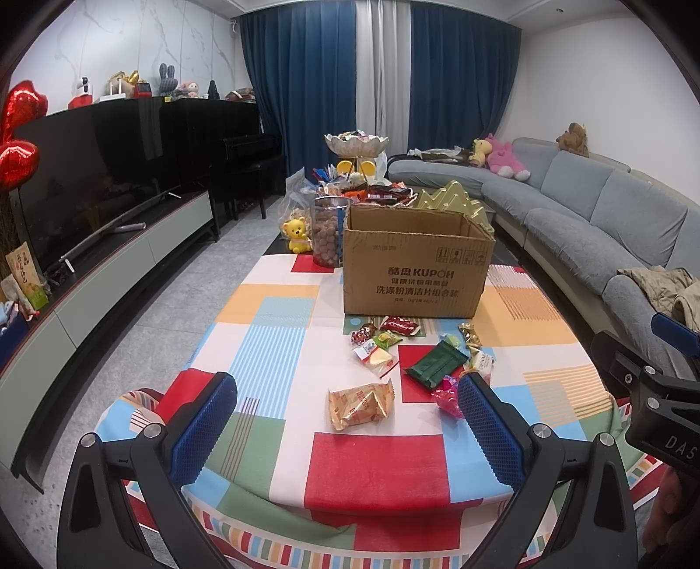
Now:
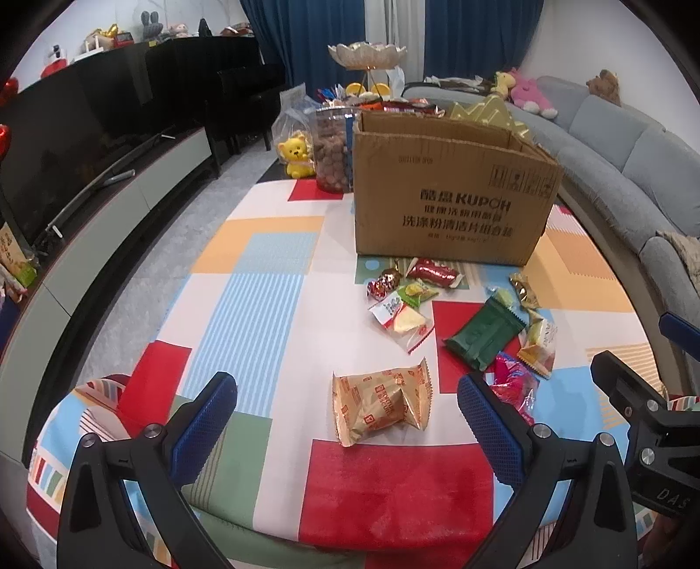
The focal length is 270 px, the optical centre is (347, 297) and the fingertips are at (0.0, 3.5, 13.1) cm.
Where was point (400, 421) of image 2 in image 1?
[374, 416]
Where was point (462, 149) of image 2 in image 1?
[416, 238]
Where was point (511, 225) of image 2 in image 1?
[456, 288]
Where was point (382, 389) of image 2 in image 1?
[361, 393]
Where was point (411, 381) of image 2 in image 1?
[381, 390]
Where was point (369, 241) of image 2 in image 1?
[353, 304]
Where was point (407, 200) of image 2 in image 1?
[379, 275]
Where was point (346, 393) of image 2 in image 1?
[337, 400]
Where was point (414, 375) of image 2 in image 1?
[382, 387]
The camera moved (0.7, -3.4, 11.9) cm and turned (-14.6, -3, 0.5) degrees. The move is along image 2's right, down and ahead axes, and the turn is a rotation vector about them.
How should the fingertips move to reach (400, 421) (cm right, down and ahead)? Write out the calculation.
Same point in image 1: (374, 416)
Lens distortion: small
Without the rotation = (374, 416) rotated by (14.6, 3, -0.5) degrees = (387, 341)
Parallax in y = 341 - 421 = -80 px
Pixels from centre = 341 - 297 = 44 px
Depth = (focal length · move down - pixels from centre · move ahead) / parallax = (270 · (-3.4) - 44 · 11.9) / (-80) = (-918 - 523.6) / (-80) = -1441.6 / (-80) = 18.0 cm
Right of the camera ≈ 3.9 cm
Down from the camera ≈ 9.1 cm
From the fingertips = (right, down, depth) - fingertips = (3.9, 9.1, 18.0) - (0.0, 3.5, 13.1) = (3.9, 5.6, 4.9) cm
Would closing now pinch that exact spot? no
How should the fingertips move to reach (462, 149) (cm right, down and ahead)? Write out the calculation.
Same point in image 1: (416, 238)
Lens distortion: too large to triangulate
Estimated depth ≈ 20.4 cm
Right of the camera ≈ 10.6 cm
Down from the camera ≈ -13.6 cm
From the fingertips = (right, down, depth) - fingertips = (10.6, -13.6, 20.4) - (0.0, 3.5, 13.1) = (10.6, -17.1, 7.3) cm
Would closing now pinch that exact spot? no
